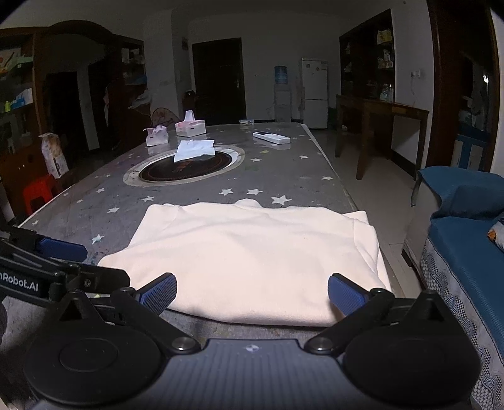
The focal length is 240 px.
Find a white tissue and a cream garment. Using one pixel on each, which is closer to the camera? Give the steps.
White tissue: at (191, 148), depth: about 65.9 cm
Cream garment: at (244, 262), depth: about 20.0 cm
Compare the depths: 20.0 < 65.9
Answer: cream garment
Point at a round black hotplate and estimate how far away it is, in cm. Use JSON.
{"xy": [163, 170], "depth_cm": 54.1}
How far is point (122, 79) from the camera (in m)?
2.84
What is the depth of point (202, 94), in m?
4.36
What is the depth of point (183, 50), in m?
3.66
